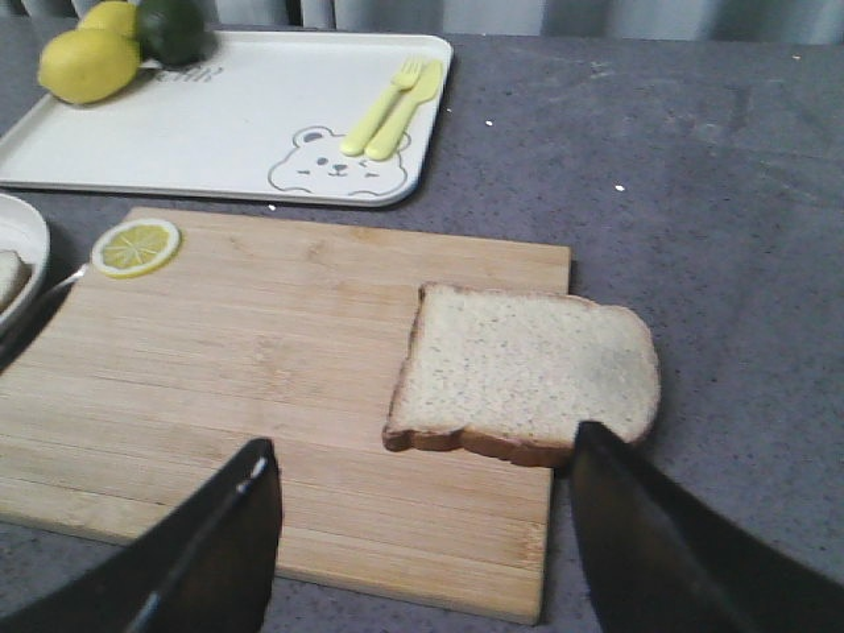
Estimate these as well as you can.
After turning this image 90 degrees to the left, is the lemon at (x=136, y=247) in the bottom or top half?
Bottom.
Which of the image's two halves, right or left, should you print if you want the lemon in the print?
Left.
